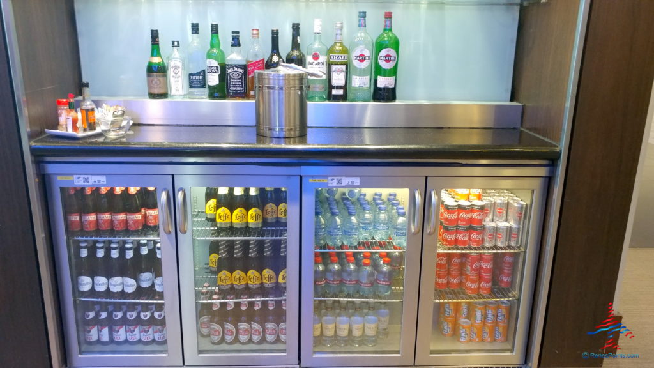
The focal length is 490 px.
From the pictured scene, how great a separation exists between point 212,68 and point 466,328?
4.98 ft

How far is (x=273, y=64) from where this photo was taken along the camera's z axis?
212cm

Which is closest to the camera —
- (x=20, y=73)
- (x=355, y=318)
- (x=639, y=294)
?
(x=20, y=73)

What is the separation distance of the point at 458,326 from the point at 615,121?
3.22ft

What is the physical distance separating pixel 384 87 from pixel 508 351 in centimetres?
121

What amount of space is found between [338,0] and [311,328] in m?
1.40

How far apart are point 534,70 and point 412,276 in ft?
3.24

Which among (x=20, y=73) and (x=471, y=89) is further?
(x=471, y=89)

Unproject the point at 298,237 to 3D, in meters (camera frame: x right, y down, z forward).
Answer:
(-0.10, 0.19, 1.78)

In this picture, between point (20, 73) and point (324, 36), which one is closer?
point (20, 73)

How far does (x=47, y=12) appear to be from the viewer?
1.84 m

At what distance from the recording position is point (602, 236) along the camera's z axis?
5.90ft

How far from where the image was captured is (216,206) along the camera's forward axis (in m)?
1.86

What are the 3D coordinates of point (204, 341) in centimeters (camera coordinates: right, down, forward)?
(-49, 63, 197)

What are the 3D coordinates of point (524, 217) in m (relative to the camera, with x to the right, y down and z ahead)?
(0.75, 0.13, 1.88)

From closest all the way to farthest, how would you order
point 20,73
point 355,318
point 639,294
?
point 20,73 < point 355,318 < point 639,294

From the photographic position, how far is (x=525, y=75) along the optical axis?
2115 millimetres

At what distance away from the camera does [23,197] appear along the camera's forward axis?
5.48 ft

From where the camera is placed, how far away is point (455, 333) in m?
2.05

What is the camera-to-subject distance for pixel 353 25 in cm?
220

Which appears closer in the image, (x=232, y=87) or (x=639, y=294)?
(x=232, y=87)

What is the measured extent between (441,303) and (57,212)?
4.97 ft

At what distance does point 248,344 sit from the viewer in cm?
199
